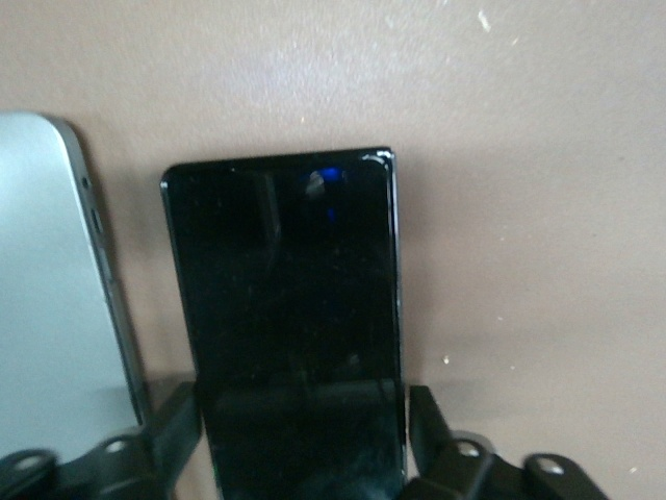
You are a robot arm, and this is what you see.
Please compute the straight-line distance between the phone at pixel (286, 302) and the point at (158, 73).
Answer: The phone at pixel (286, 302) and the point at (158, 73) are 8.0 centimetres apart.
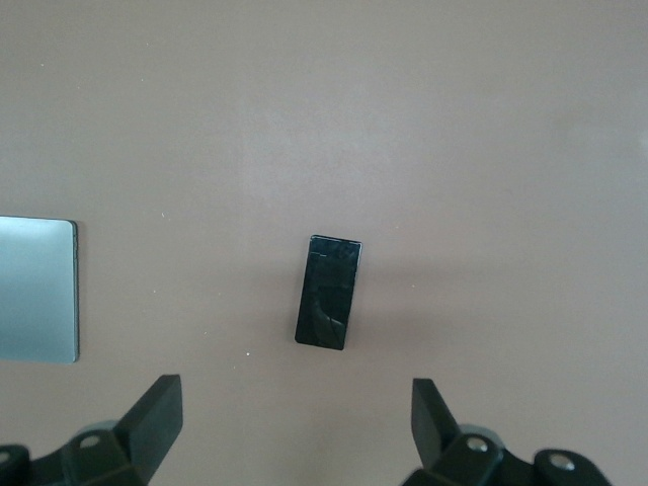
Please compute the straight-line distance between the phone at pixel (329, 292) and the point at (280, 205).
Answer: The phone at pixel (329, 292) and the point at (280, 205) are 14.0 centimetres apart.
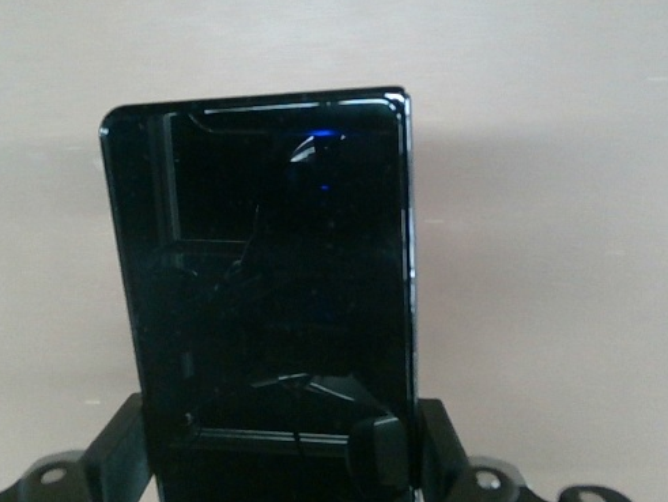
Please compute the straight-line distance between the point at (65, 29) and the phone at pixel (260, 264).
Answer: The point at (65, 29) and the phone at pixel (260, 264) are 14.8 centimetres apart.
